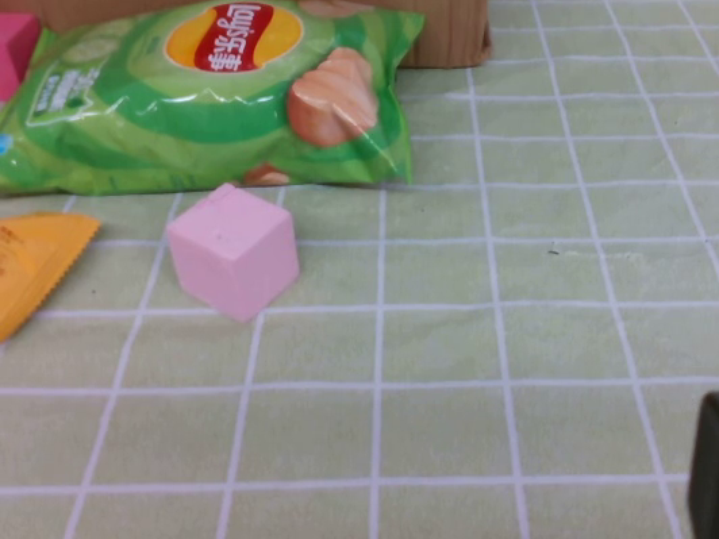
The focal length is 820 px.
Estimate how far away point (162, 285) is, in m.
0.350
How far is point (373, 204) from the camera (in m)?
0.393
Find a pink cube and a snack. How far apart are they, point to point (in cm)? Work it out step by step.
Pink cube: at (233, 247), depth ≈ 31.7 cm
Snack: at (34, 270), depth ≈ 33.3 cm
Offset across the image ≈ 8.4 cm
Depth offset = 33.3 − 31.7 = 1.6 cm
Straight-line distance = √(offset across the image² + depth offset²) = √(8.4² + 1.6²) = 8.6 cm
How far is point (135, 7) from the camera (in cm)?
46.3
